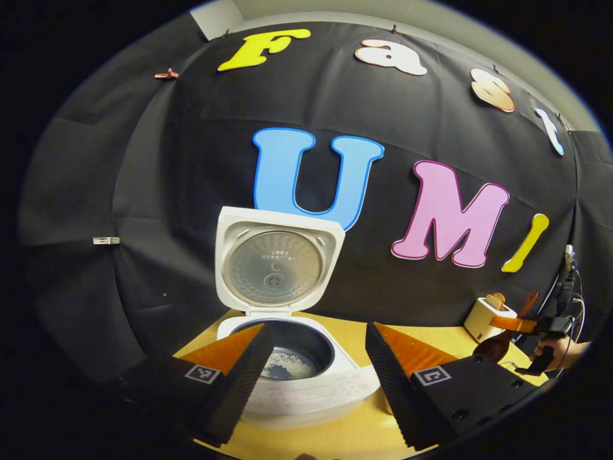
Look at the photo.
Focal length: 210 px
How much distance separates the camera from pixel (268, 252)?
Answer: 382 mm
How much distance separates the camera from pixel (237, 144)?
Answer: 496 mm
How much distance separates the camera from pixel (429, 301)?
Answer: 558 mm
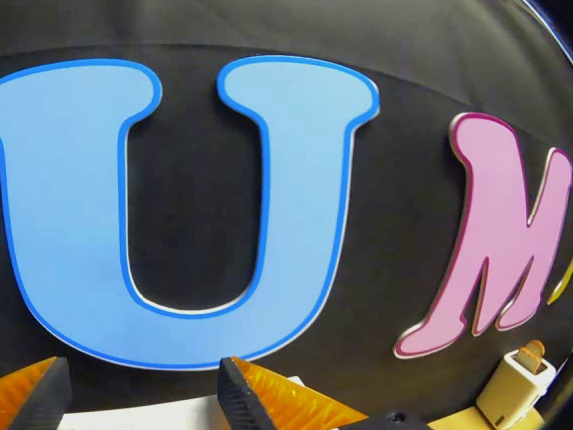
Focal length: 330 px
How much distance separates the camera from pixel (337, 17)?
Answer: 247 mm
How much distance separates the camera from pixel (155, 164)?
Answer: 227 mm
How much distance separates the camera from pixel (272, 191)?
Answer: 255 mm
